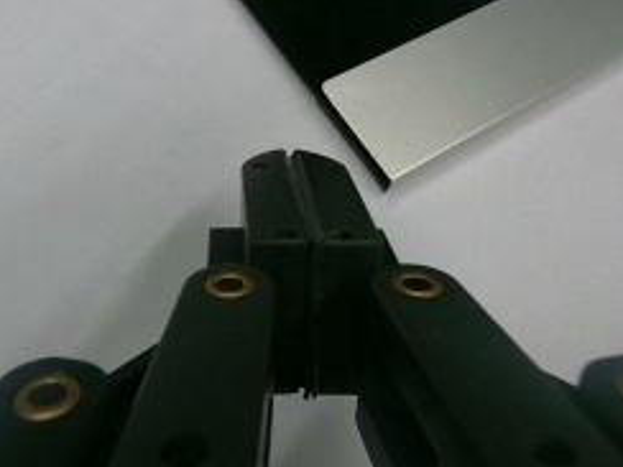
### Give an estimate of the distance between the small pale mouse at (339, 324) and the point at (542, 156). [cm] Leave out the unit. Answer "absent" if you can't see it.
absent

### Find the distance between the point at (435, 187) and the camera. [cm] Leave out the unit.
13.4

### Tell me how far into the scene the point at (524, 256) sits, measured from the camera. [cm] Leave out the unit.
13.1

### How far into the scene is the silver strip at (501, 62), counting from the camera in cm? Leave out the unit. Answer "absent" if you can't see it.
15.3

